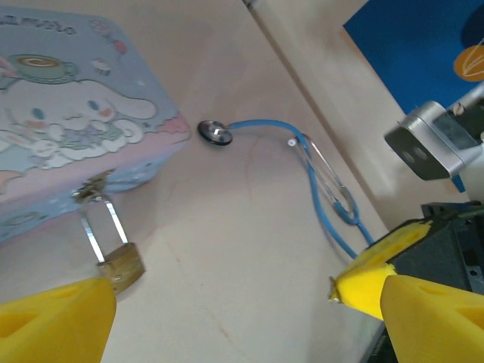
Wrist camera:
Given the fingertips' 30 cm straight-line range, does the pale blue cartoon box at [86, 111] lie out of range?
no
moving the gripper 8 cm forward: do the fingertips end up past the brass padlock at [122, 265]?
no
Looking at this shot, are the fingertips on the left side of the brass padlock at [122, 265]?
no
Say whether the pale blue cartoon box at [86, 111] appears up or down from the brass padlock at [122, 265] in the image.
up
